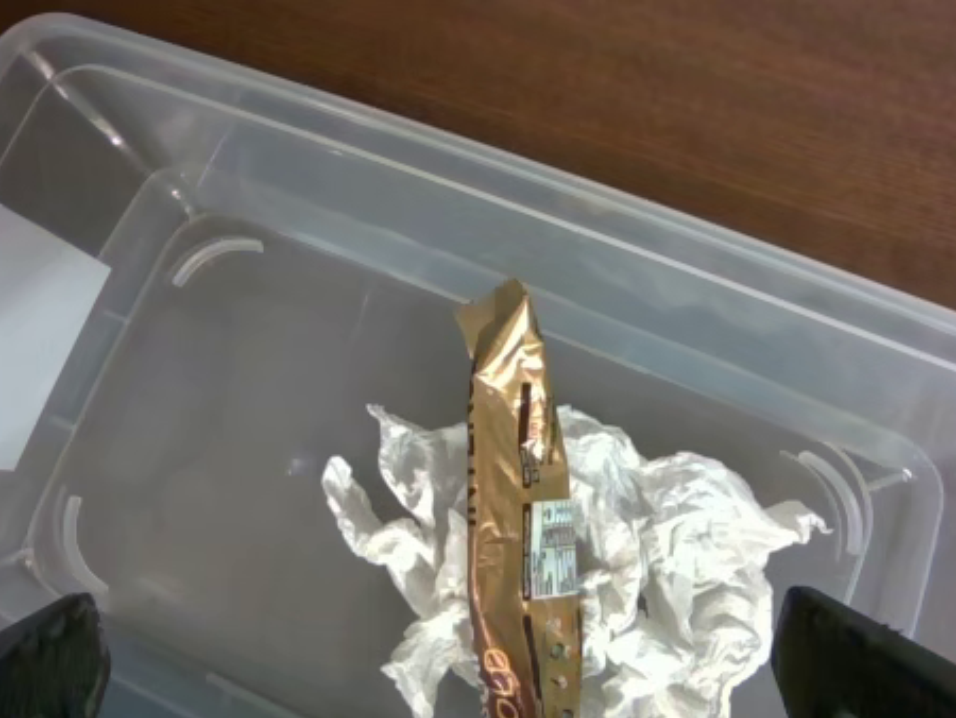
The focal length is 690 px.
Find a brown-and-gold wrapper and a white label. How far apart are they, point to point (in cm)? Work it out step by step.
Brown-and-gold wrapper: pixel (521, 553), depth ≈ 20.9 cm
White label: pixel (555, 580), depth ≈ 21.4 cm
Offset across the image ≈ 1.5 cm
Depth offset = 21.4 - 20.9 = 0.5 cm
Distance = √(offset across the image² + depth offset²) = √(1.5² + 0.5²) = 1.6 cm
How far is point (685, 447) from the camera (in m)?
0.252
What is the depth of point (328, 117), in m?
0.192
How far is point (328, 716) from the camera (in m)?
0.245
